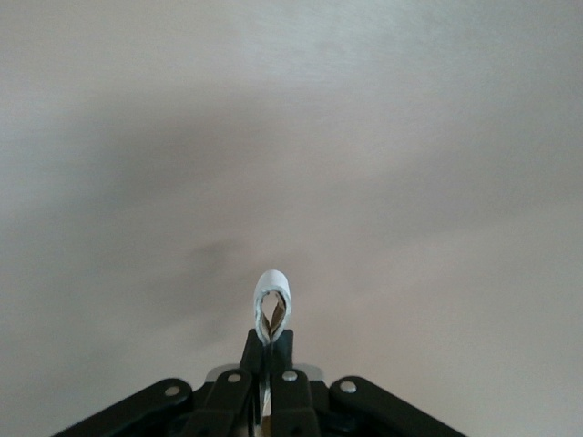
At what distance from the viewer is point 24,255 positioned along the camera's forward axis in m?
0.214

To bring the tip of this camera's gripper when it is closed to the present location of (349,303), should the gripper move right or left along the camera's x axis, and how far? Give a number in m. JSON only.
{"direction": "right", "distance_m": 0.051}

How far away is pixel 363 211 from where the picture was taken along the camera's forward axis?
22.9 centimetres

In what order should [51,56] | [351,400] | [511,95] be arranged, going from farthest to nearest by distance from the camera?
[511,95] > [51,56] > [351,400]

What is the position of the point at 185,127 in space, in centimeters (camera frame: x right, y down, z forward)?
(-6.1, -5.3, 19.8)

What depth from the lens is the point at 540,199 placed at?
24.0 centimetres

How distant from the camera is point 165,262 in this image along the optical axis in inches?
8.96

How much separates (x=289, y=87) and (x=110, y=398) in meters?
0.254

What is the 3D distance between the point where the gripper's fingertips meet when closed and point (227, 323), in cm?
9.4

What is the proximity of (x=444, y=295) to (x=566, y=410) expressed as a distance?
0.631 feet

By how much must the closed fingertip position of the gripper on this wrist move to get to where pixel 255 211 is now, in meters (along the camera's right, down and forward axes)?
(-0.013, -0.065, 0.058)

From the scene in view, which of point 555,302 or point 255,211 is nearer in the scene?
point 255,211

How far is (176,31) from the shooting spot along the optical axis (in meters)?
0.180

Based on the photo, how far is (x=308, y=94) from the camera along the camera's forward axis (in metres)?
0.199

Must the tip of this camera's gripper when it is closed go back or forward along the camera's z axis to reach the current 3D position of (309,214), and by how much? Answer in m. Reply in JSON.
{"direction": "forward", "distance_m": 0.062}

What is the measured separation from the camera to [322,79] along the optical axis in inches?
7.75

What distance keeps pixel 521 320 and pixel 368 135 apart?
0.200 metres

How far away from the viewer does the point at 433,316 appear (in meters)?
0.266

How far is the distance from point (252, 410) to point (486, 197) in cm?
20.2

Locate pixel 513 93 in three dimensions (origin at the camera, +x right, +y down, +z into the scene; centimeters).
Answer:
(13.3, -7.7, 21.1)

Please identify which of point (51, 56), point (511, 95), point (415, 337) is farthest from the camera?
point (415, 337)

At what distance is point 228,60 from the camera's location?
18.8cm

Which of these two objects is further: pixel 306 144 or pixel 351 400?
pixel 306 144

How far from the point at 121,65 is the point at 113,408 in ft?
0.537

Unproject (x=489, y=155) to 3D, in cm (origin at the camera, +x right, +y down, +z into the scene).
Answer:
(12.6, -4.2, 22.5)

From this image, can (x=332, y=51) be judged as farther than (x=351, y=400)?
Yes
